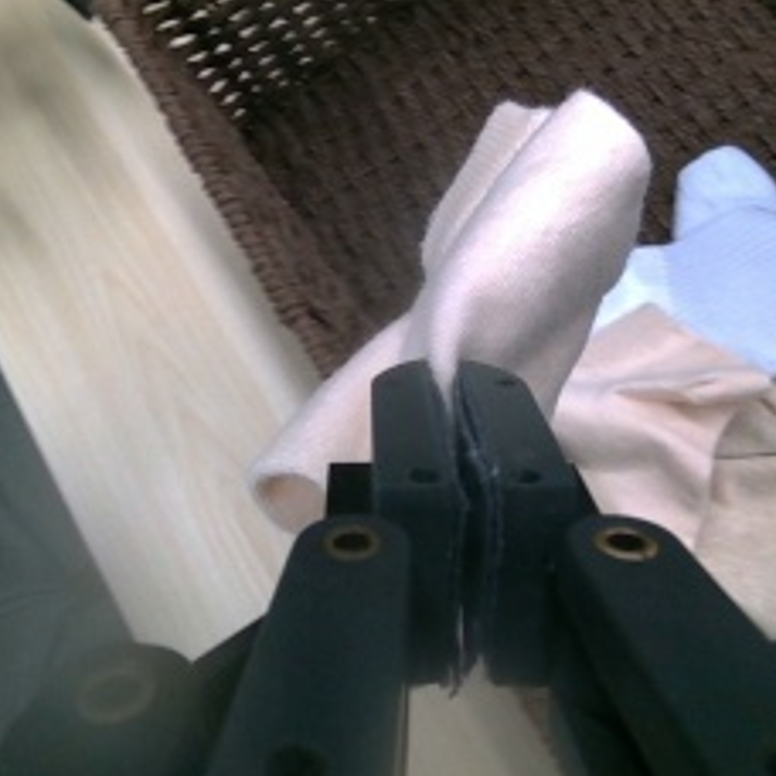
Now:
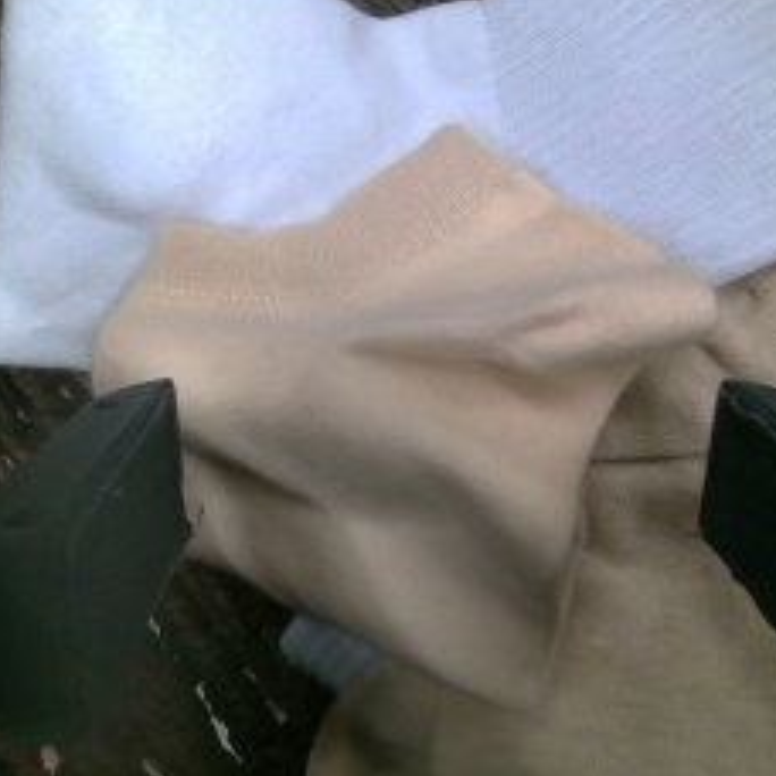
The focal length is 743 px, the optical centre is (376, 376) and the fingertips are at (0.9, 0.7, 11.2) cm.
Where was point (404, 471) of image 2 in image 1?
[638, 443]
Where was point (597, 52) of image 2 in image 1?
[717, 277]
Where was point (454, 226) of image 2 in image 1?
[654, 346]
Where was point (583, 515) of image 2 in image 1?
[709, 482]
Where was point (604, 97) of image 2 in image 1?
[720, 295]
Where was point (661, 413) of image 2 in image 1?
[747, 434]
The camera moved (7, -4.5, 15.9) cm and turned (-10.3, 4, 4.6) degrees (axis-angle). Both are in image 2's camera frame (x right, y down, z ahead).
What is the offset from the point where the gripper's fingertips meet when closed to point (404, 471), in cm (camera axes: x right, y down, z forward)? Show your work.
In image 1: (638, 443)
Lens distortion: small
Corrected for the turn = (638, 443) rotated by (10.3, -4, -4.6) degrees = (581, 290)
Disparity in y = 290 - 471 = -181 px
Pixels from centre = 290 - 376 = -86 px
Depth = (focal length * move down - pixels from centre * move ahead) / disparity = (743 * (-4.5) - (-86) * 15.9) / (-181) = (-3343.5 - (-1367.4)) / (-181) = -1976.1 / (-181) = 10.9 cm
Right of the camera = (x - centre x) * depth / focal length = (404 - 376) * 10.9 / 743 = 0.4 cm
Down from the camera = (y - centre y) * depth / focal length = (471 - 376) * 10.9 / 743 = 1.4 cm
From the fingertips = (right, down, depth) - fingertips = (0.4, 1.4, 10.9) - (0.9, 0.7, 11.2) = (-0.5, 0.7, -0.3) cm
Would the fingertips close on that exact spot? yes
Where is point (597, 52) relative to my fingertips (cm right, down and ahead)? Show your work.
In image 1: (717, 277)
Lens distortion: small
Corrected for the turn = (717, 277) rotated by (10.3, -4, -4.6) degrees = (655, 115)
Disparity in y = 115 - 52 = 63 px
Pixels from centre = 115 - 376 = -261 px
Depth = (focal length * move down - pixels from centre * move ahead) / disparity = (743 * (-4.5) - (-261) * 15.9) / 63 = (-3343.5 - (-4149.9)) / 63 = 806.4 / 63 = 12.8 cm
Right of the camera = (x - centre x) * depth / focal length = (597 - 376) * 12.8 / 743 = 3.8 cm
Down from the camera = (y - centre y) * depth / focal length = (52 - 376) * 12.8 / 743 = -5.6 cm
From the fingertips = (right, down, depth) - fingertips = (3.8, -5.6, 12.8) - (0.9, 0.7, 11.2) = (2.9, -6.3, 1.6) cm
Would the fingertips close on that exact spot? no
